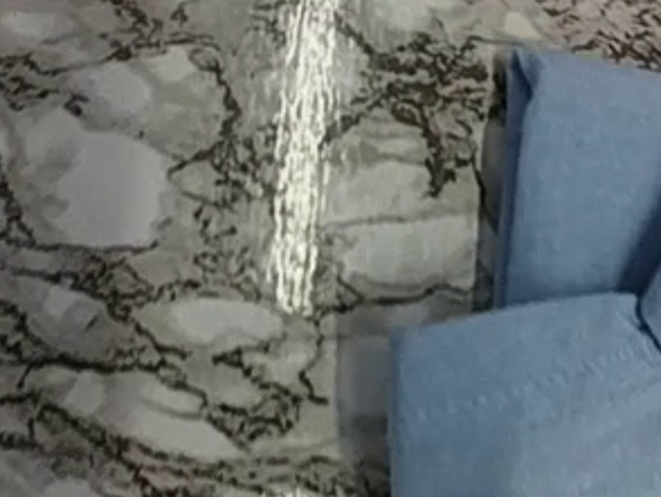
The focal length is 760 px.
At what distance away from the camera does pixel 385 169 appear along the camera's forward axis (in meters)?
0.14

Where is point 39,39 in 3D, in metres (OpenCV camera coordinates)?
(-0.054, -0.037, 0.129)

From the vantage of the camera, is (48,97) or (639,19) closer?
(48,97)

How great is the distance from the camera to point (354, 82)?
0.14 meters

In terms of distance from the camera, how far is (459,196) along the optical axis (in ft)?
0.48

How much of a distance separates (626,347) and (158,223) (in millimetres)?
87

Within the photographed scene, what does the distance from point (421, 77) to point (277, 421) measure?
7.2 centimetres

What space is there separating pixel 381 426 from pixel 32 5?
0.10 meters

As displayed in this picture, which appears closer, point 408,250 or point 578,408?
point 578,408

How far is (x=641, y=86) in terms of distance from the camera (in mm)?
138

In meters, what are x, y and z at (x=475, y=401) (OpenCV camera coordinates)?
(0.024, 0.025, 0.123)

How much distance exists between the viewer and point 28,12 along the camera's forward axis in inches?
5.05

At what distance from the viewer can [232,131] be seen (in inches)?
5.43

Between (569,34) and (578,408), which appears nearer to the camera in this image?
(578,408)

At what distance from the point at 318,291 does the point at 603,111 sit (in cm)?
6.5

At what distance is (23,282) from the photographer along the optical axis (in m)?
0.13

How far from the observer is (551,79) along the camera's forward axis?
13.7 cm

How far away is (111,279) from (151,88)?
3.5 cm

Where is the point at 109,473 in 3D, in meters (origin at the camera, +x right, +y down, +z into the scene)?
(-0.044, 0.043, 0.139)

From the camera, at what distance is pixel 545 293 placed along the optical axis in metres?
0.14
